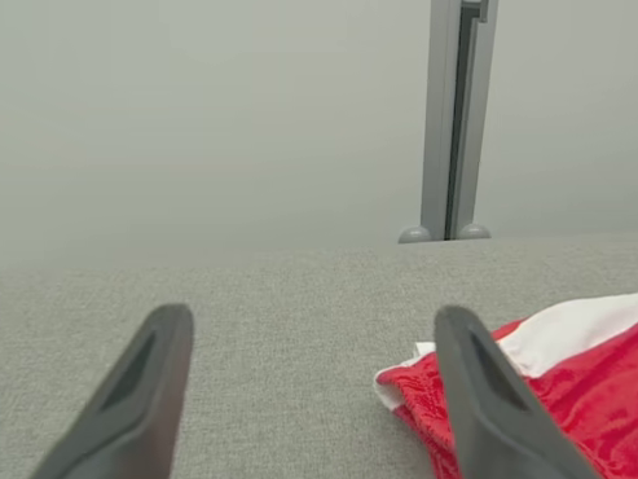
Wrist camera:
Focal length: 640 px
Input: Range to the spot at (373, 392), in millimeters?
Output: 299 millimeters
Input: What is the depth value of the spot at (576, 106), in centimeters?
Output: 69.5 centimeters
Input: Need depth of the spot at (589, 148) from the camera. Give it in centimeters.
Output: 71.6 centimeters
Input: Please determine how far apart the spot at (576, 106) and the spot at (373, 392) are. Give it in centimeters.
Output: 51.9 centimeters
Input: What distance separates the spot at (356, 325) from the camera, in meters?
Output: 0.355 meters
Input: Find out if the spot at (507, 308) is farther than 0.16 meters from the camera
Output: yes
